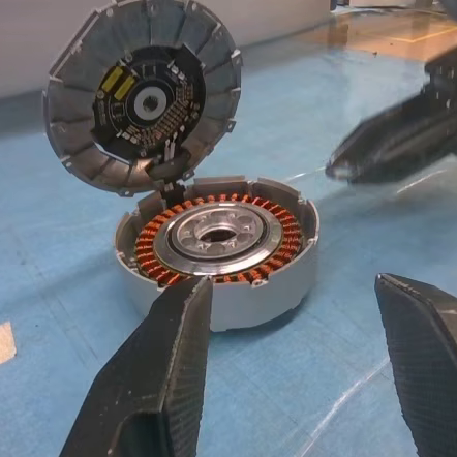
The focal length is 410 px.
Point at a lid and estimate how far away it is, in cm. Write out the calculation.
Location: (141, 95)
Edges: (43, 98), (238, 98)
Size in pixels = 238 - 43 = 195 px
Physical size ≈ 8.8 cm
Distance from the camera = focal length × physical size / size in pixels = 410 × 8.8 / 195 = 18.5 cm
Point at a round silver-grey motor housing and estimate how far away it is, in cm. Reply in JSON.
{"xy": [244, 304], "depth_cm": 16.3}
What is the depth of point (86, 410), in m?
0.06
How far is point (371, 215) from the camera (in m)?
0.25
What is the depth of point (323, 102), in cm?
43.7
